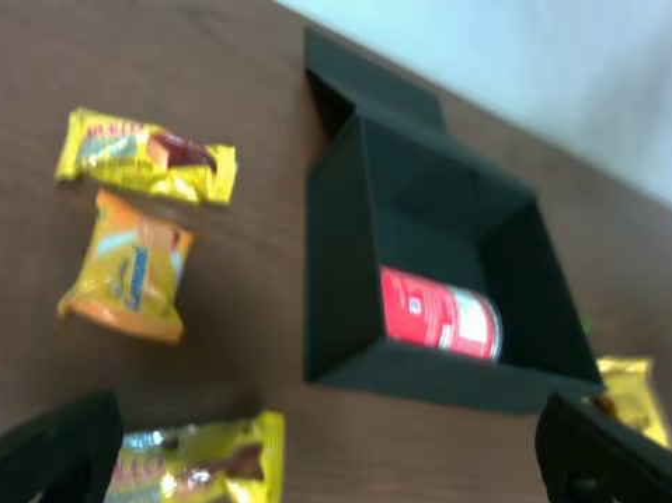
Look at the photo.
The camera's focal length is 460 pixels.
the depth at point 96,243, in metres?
Somewhere near 0.241 m.

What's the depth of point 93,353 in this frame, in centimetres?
It's 23.1 cm away.

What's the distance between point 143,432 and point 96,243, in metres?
About 0.102 m, straight-line.

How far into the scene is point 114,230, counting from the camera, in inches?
Looks like 9.7 in.

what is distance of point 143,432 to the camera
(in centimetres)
Looks like 22.4 cm.

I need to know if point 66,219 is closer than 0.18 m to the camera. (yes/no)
No.

